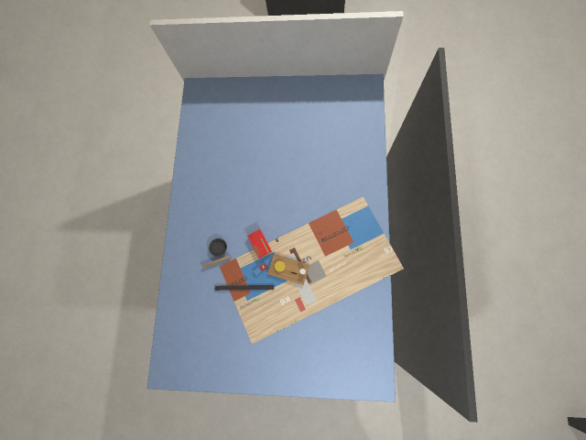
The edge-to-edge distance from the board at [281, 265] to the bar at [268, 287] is 1.1 in.
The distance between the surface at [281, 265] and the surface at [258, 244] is 4.2 in.
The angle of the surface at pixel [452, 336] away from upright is 0°.
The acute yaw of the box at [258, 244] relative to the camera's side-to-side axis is 62°.
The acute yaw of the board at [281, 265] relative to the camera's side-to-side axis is 18°.
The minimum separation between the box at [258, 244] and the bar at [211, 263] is 3.3 in.
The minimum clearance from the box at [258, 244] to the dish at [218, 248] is 3.0 in.
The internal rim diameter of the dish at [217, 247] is 2.2 in.
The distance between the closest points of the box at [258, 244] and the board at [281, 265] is 0.4 in.
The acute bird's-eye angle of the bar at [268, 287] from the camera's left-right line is 1°.
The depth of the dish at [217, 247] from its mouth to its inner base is 0.4 in.
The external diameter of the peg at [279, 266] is 1.4 in.
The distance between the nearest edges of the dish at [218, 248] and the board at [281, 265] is 6.3 in.
